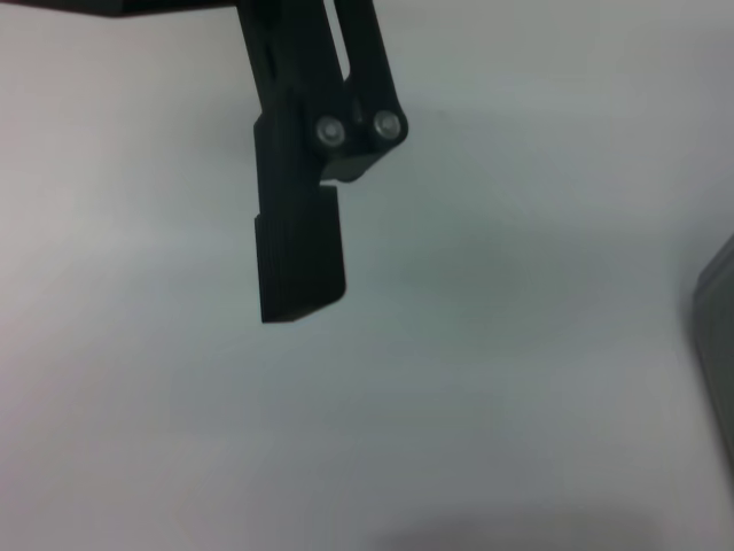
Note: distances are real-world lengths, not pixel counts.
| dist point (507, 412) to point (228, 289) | 10.8 centimeters. |
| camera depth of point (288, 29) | 11.9 centimeters. |
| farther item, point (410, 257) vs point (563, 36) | Point (563, 36). |
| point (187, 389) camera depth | 23.1 centimeters. |
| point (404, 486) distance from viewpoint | 22.4 centimeters. |
